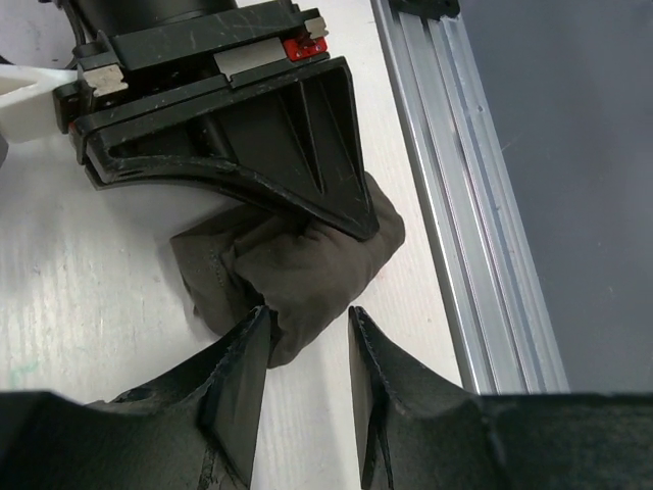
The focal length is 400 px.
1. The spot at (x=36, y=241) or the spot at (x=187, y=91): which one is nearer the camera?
spot at (x=187, y=91)
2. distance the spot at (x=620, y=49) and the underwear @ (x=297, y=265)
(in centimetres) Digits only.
54.0
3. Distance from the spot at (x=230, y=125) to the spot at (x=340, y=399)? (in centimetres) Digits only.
15.1
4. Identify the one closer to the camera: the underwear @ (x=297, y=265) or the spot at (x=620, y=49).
underwear @ (x=297, y=265)
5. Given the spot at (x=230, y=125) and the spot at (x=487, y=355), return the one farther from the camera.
spot at (x=487, y=355)
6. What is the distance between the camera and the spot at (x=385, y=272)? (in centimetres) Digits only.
25.1
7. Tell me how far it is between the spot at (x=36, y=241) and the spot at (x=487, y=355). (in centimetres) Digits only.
26.4
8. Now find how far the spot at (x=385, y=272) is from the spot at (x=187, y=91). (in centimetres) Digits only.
16.2
